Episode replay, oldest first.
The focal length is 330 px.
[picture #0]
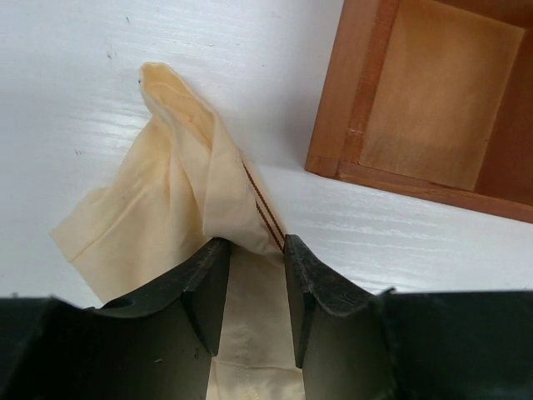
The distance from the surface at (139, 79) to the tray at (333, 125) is 8.5 cm.
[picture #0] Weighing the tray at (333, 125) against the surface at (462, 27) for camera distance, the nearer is the tray at (333, 125).
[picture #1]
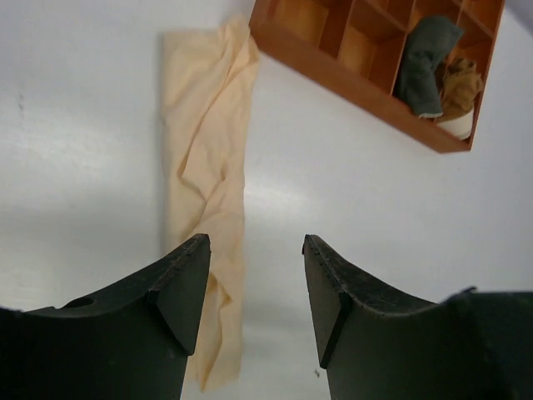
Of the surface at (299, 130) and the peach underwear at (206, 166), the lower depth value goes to the peach underwear at (206, 166).
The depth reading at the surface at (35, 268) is 26.6 cm.
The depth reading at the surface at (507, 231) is 60.0 cm.
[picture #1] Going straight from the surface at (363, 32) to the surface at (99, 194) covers 35.6 cm.
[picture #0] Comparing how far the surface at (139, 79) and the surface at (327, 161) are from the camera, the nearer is the surface at (327, 161).
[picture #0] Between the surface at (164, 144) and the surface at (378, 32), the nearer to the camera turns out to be the surface at (378, 32).
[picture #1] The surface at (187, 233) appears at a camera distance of 32.2 cm.
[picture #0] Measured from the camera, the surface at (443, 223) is 16.6 cm away.
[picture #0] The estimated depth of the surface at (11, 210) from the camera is 14.4 cm.
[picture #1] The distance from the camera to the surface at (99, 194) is 28.5 cm.
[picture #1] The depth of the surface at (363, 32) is 40.1 cm.
